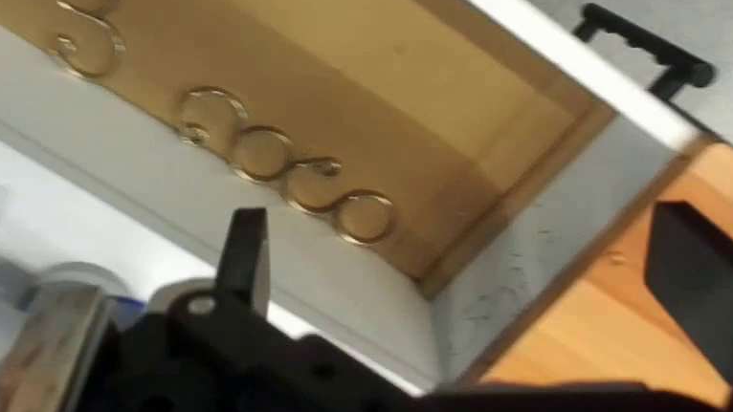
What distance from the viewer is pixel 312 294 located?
1.001 ft

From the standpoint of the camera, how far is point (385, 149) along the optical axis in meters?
0.361

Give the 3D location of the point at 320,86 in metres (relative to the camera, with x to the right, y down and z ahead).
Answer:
(-0.023, -0.060, 0.349)

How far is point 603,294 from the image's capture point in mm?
291

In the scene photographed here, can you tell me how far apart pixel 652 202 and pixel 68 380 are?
23.7cm

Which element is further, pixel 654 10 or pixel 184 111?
pixel 654 10

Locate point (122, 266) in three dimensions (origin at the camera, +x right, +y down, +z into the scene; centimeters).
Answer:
(-9.8, 2.4, 28.2)

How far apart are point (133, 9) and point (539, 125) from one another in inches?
8.23

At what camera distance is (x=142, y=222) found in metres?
0.277

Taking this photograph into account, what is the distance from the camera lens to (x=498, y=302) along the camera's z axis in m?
0.324

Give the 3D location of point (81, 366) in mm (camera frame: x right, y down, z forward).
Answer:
(-39, 22, 98)

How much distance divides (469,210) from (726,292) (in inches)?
9.38

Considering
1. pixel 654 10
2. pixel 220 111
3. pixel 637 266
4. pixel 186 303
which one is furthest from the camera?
pixel 654 10

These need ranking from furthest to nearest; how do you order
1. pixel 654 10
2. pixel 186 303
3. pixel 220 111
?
1. pixel 654 10
2. pixel 220 111
3. pixel 186 303

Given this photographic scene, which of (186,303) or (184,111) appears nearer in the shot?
(186,303)

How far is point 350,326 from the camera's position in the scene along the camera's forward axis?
0.302 metres

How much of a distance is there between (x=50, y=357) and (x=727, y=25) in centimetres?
92.1

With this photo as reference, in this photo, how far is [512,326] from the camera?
0.307 m

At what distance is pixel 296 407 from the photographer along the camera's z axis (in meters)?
0.086

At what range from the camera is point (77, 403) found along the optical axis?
0.092 m

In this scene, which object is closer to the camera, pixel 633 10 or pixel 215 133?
pixel 215 133

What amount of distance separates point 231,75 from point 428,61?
99mm

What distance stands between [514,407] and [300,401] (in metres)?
0.029
